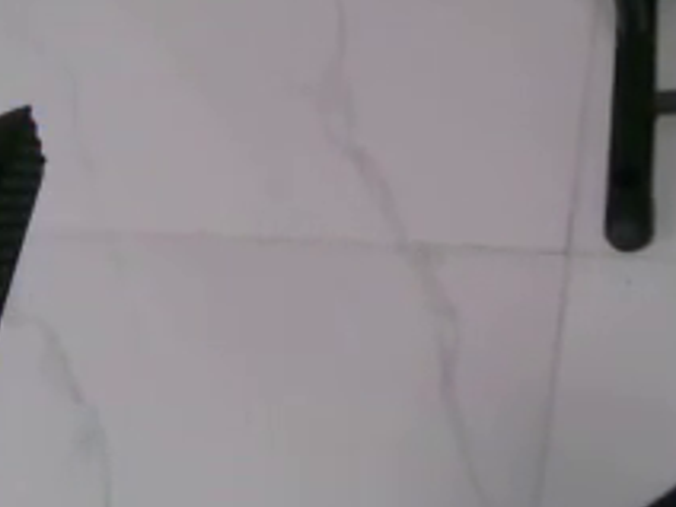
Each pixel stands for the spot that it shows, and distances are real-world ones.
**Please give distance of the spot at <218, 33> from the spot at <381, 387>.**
About 453 mm.

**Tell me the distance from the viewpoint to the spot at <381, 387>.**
About 890 mm.

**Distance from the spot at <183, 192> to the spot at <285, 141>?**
About 115 mm.

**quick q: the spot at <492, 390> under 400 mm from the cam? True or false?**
False.

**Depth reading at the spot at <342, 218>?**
About 975 mm.

